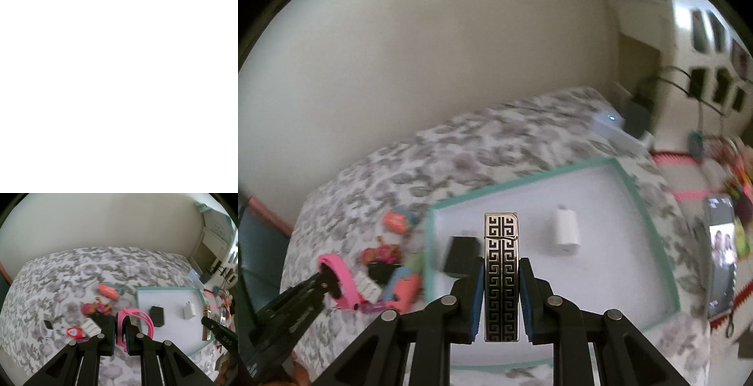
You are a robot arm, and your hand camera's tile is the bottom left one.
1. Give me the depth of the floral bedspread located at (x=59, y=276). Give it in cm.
About 33.2 centimetres from the camera.
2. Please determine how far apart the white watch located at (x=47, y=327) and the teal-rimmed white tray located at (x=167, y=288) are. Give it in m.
Around 0.401 metres, point to point.
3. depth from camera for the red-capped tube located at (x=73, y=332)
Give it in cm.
Looks like 20.3 centimetres.
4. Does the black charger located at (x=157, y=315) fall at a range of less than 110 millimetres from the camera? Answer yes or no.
no
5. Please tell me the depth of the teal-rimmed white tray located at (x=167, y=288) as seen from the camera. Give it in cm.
About 27.8 centimetres.
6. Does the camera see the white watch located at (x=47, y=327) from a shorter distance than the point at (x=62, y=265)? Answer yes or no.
yes
